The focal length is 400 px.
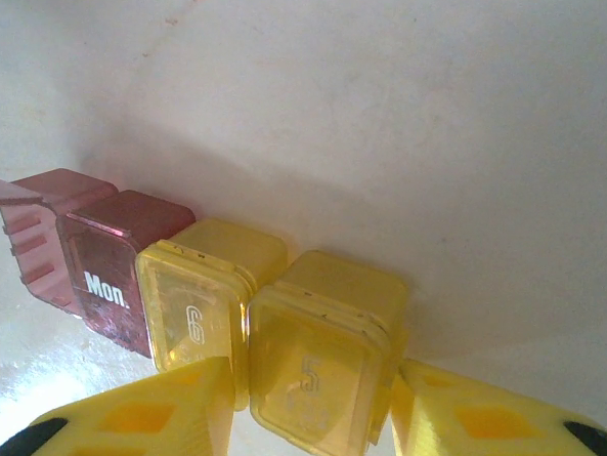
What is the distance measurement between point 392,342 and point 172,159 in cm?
7.4

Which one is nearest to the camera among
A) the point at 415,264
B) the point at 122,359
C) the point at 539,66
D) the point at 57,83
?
the point at 539,66

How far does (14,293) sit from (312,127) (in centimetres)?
16.2

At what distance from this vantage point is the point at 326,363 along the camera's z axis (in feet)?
0.249

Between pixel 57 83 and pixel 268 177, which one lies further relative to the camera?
pixel 57 83

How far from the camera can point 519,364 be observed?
84 mm

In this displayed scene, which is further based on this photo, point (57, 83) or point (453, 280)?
point (57, 83)

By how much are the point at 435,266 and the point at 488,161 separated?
24 mm

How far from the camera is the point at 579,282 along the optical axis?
0.243 ft

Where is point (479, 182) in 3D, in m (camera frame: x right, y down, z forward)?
(0.034, -0.009, 0.077)

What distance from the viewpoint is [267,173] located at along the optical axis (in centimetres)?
9.7

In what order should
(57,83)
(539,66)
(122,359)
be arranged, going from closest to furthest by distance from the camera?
1. (539,66)
2. (57,83)
3. (122,359)

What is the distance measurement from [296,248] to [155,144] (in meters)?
0.049

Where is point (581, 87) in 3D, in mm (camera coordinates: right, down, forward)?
(46, -23, 65)

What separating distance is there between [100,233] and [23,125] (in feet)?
0.229

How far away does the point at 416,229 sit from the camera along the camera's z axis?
8.5 cm

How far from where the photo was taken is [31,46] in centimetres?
12.1

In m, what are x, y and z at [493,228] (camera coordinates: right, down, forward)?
(0.037, 0.000, 0.078)

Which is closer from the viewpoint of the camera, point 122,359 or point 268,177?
point 268,177

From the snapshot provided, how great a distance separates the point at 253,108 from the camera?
0.094 meters

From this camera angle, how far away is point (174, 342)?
0.308ft

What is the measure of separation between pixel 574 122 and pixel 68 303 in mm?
133

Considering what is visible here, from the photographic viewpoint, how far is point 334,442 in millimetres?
82
